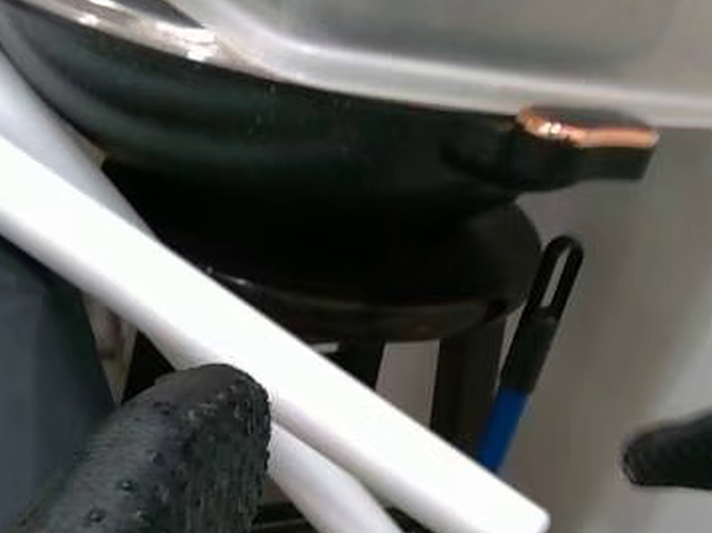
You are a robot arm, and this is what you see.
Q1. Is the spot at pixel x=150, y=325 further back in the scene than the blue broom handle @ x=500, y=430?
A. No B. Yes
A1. A. No

